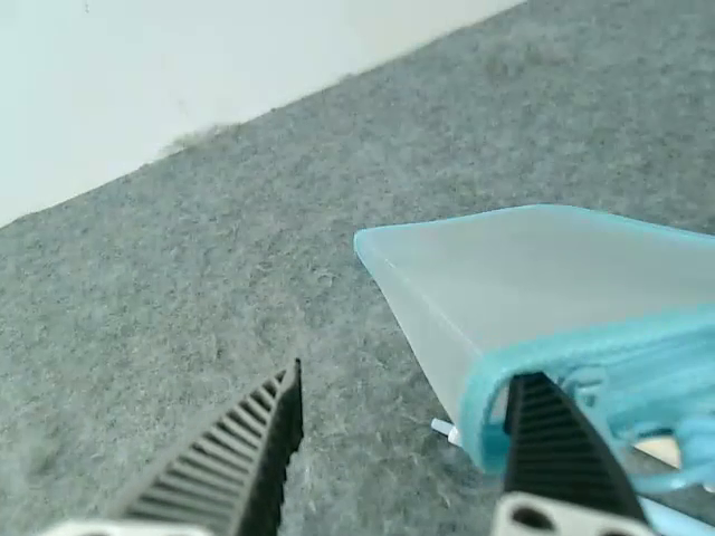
What's the distance to the surface at x=389, y=417 from the camera position in centimeters? No need to be exact. Number only.
=> 23
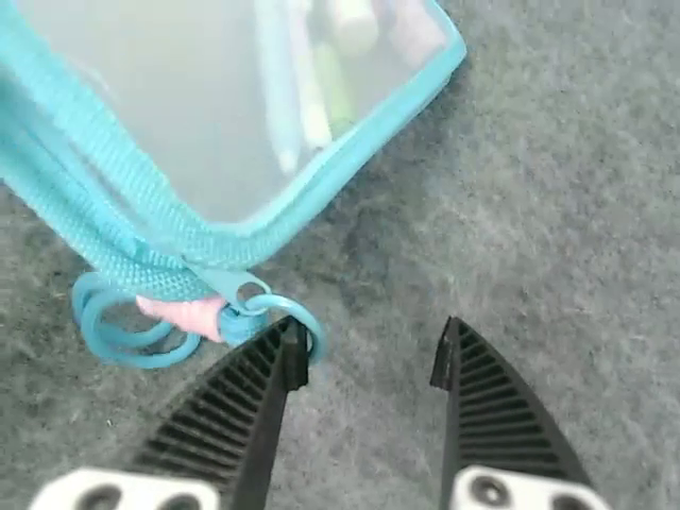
What's the distance to the surface at x=138, y=396 from the camera position in centimeters? No need to be exact. Number only.
=> 20
